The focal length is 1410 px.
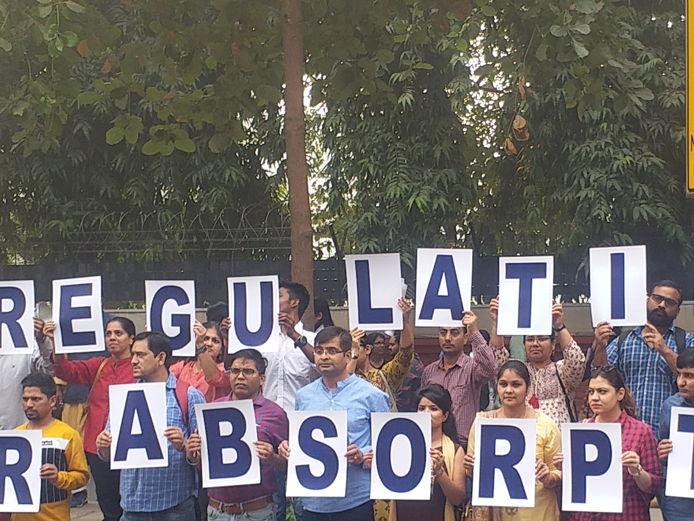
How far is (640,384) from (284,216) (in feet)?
31.8

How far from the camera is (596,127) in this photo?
16.6 m

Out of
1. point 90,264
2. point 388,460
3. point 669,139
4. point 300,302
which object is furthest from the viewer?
point 669,139

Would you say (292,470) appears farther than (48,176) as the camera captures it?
No

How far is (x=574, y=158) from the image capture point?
1670cm

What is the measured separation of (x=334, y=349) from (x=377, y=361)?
1.73 metres

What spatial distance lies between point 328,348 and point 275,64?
2976mm

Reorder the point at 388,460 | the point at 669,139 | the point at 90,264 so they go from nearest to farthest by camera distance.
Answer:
the point at 388,460
the point at 90,264
the point at 669,139

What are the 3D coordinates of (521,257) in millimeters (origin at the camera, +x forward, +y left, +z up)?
(7460, -925, 15)

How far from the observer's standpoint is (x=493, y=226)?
1891cm

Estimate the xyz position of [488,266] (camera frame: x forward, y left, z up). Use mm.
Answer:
(13203, -1331, -52)

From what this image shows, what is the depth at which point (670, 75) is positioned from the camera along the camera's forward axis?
16036 millimetres

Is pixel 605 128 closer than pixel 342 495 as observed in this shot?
No

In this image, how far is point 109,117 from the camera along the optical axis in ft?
64.4

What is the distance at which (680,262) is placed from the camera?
13.9 metres

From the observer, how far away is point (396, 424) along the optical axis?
7.03 meters

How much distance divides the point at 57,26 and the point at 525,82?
6.79 meters

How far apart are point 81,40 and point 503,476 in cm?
391

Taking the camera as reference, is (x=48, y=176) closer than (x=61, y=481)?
No

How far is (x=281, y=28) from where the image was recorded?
9.55 meters

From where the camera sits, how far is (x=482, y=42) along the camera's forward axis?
11357 millimetres

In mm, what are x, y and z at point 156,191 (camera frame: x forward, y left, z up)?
(19892, 2594, 930)

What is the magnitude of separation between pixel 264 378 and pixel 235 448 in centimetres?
117
